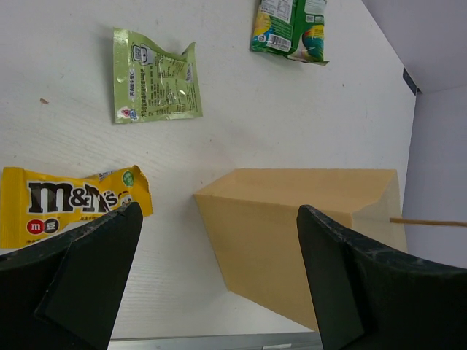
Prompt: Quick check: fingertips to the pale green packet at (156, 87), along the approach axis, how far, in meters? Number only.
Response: 0.190

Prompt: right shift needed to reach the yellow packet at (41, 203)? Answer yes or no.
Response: no

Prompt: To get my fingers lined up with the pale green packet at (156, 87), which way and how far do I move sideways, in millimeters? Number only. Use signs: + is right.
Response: -74

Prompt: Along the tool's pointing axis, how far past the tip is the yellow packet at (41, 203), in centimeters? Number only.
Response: 4.5

